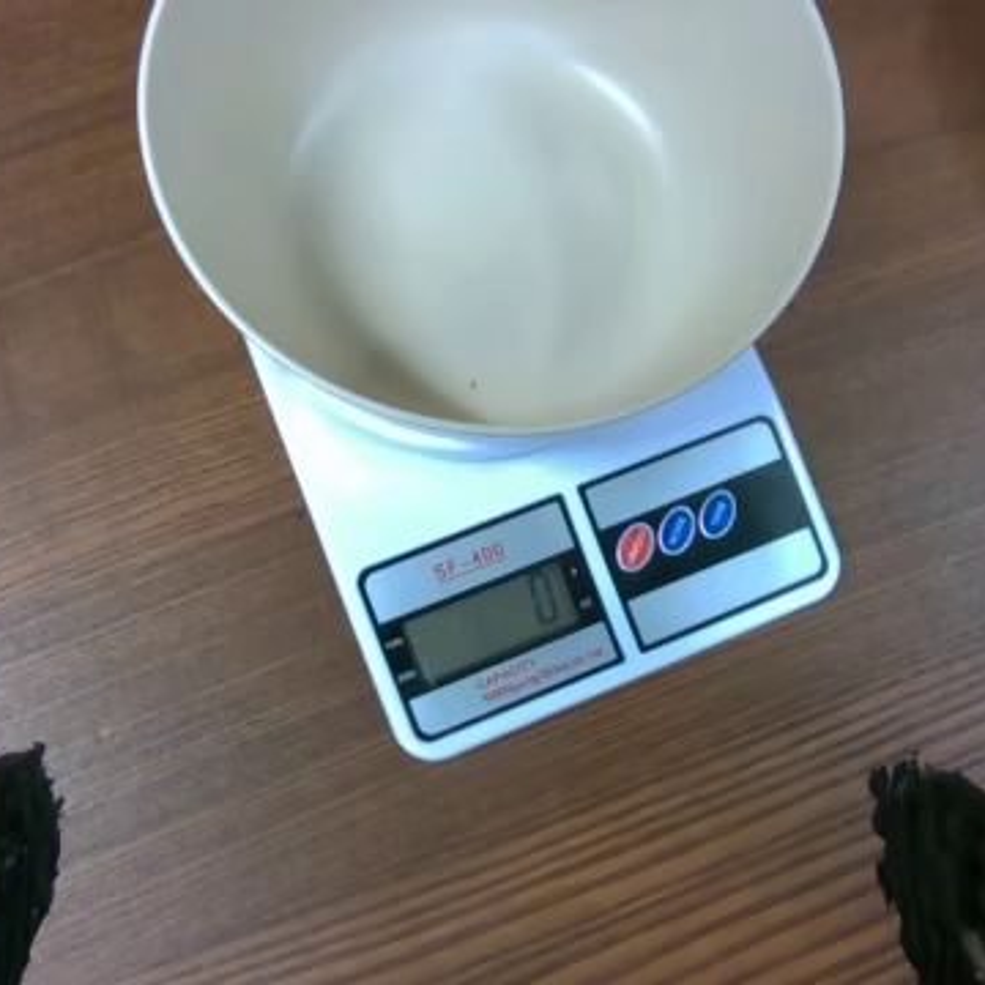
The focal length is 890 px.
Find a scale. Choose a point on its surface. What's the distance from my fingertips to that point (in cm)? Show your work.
Where the fingertips would meet: pixel (480, 808), depth ≈ 9.5 cm
Scale: pixel (556, 559), depth ≈ 27.3 cm
Forward = object depth − fingertip depth = 27.3 − 9.5 = 17.8 cm
Right of the fingertips ≈ 2.2 cm
Down from the fingertips ≈ -1.4 cm
Total distance = √(forward² + right² + down²) = √(17.8² + 2.2² + (-1.4)²) = 18.0 cm
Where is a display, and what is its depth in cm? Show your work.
Position in the image: (491, 625)
Edge pixels: (413, 655), (568, 593)
Apparent size = √((568 − 413)² + (655 − 593)²) = 167 px
Actual size ≈ 5.1 cm
Distance from the camera = focal length × actual size ÷ apparent size = 890 × 5.1 ÷ 167 = 27.2 cm
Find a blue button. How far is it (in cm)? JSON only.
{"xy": [720, 504], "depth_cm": 28.0}
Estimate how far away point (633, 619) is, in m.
0.275
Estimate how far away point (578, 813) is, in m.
0.281
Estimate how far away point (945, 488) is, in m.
0.309
